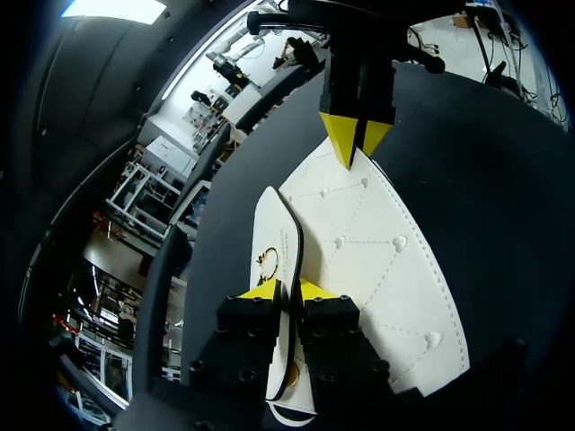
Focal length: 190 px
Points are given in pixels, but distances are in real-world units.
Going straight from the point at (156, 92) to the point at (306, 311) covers 247.5 inches.
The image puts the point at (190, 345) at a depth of 10.6 inches.
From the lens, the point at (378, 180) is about 3.9 inches away.
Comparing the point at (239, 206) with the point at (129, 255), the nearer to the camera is the point at (239, 206).
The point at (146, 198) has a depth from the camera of 127.2 inches.
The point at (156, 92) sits 144.7 inches from the camera.
